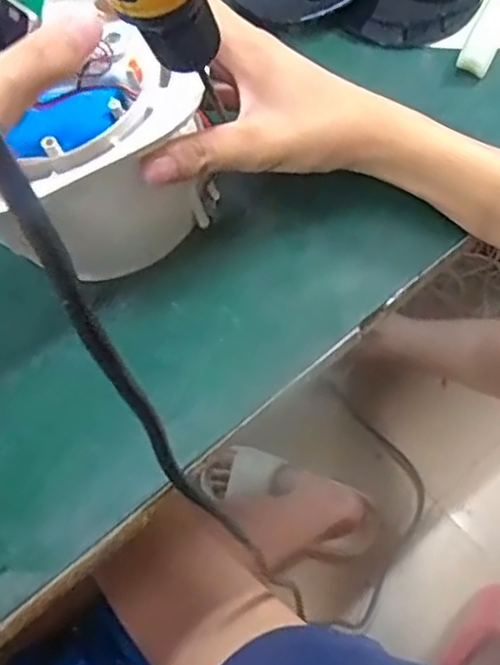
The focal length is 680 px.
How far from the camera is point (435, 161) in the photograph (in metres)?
0.315

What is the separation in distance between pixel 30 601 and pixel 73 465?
0.059m

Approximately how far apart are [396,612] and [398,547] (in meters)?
0.086

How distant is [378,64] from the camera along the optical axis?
16.27 inches

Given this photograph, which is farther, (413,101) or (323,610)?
(323,610)

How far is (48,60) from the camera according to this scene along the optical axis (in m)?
0.252

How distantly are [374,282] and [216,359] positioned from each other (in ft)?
0.291

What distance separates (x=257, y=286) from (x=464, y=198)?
115 mm

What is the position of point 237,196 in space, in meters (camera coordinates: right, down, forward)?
(-0.007, -0.077, 0.382)

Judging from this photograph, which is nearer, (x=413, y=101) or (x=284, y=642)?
(x=413, y=101)

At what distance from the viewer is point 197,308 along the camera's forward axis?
0.361 meters

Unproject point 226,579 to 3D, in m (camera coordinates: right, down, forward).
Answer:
(-0.016, 0.186, 0.545)

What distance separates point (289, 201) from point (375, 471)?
0.753 metres

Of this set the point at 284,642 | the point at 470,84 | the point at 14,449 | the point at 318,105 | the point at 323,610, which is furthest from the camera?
the point at 323,610

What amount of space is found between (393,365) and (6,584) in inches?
32.64

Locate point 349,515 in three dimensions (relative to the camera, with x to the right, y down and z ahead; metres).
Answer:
(0.138, 0.249, 0.958)

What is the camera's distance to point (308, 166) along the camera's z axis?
33.0 centimetres

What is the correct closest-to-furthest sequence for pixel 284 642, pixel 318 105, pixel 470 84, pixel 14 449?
pixel 318 105 < pixel 14 449 < pixel 470 84 < pixel 284 642

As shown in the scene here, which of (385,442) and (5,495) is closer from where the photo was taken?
(5,495)

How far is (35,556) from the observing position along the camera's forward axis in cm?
32.4

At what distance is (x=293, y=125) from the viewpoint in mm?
315

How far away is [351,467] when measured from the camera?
1.051m

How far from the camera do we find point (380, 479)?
1.046 meters
